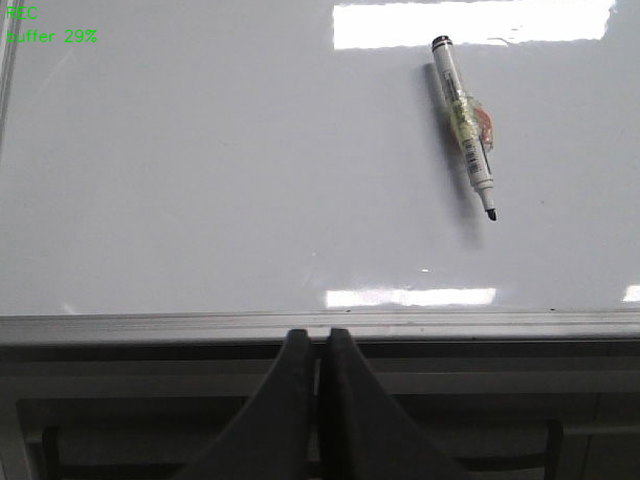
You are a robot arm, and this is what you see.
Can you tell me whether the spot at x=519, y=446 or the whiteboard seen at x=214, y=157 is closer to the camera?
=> whiteboard seen at x=214, y=157
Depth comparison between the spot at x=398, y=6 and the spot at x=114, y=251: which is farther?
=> spot at x=398, y=6
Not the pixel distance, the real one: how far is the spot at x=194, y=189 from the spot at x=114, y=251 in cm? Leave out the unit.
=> 6.6
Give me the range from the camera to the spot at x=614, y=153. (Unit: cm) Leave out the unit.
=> 37.7
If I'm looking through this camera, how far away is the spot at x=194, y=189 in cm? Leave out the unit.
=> 35.6
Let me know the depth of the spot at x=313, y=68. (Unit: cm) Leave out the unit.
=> 38.0
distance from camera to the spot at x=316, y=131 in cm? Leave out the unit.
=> 36.9
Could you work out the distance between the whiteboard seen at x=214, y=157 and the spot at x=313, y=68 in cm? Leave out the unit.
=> 10.0
